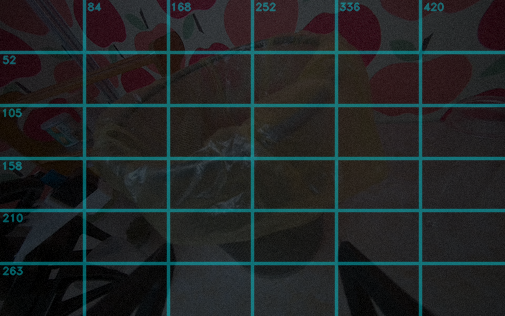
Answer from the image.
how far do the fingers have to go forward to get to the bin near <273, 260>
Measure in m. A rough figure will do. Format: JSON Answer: {"estimate_m": 0.09}
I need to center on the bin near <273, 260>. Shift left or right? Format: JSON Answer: {"estimate": "right"}
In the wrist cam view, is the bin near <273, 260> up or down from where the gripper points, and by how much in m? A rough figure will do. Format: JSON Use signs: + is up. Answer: {"up_m": -0.14}
